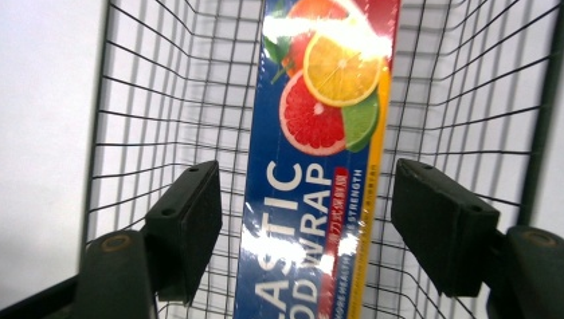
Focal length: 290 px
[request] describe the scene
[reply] A long blue plastic food wrap box with citrus fruit printed on it sits in a dark wire basket. Two black gripper fingers come in from the left and right, on either side of the box. The surface around the basket is white.
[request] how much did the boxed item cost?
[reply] Can't tell, no price is visible in the photo.
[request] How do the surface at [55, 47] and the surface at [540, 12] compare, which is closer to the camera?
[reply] surface at [540, 12]
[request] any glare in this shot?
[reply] Yes, bright glare on the glossy packaging.
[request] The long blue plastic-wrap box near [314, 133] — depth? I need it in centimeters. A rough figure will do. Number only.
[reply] 11
